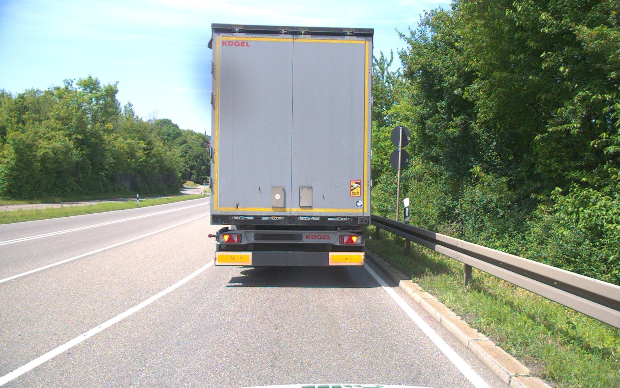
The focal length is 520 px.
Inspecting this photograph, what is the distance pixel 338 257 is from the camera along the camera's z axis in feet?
27.1

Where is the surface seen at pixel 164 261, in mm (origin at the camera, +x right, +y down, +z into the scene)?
(-3215, 1432, 11168)

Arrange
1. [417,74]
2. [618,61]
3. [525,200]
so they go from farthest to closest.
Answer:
[417,74]
[525,200]
[618,61]

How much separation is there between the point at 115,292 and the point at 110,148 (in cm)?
5456

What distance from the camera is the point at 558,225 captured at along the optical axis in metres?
9.79

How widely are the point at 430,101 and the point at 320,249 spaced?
9235 millimetres

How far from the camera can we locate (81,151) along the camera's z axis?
5362 cm

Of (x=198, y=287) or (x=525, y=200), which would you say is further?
(x=525, y=200)

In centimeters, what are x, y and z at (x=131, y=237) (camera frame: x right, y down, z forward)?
(-574, 137, 1631)

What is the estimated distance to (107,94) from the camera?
64818 mm

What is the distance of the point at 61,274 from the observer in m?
9.23

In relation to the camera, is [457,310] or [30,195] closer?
[457,310]

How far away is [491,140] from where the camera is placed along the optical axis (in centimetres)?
1423

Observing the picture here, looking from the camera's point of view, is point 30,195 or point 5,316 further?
point 30,195

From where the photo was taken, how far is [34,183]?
43322 mm

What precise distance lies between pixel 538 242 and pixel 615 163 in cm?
208

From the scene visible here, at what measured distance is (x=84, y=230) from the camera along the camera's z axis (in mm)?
18969

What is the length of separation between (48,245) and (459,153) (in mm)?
11839

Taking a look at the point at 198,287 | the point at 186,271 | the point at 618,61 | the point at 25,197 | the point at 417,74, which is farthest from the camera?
the point at 25,197

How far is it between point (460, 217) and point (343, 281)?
25.4 feet

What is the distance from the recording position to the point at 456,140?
51.1 feet

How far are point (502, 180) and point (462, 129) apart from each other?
3827 mm

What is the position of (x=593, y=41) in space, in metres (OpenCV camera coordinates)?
(3.20, -1.64, 6.01)
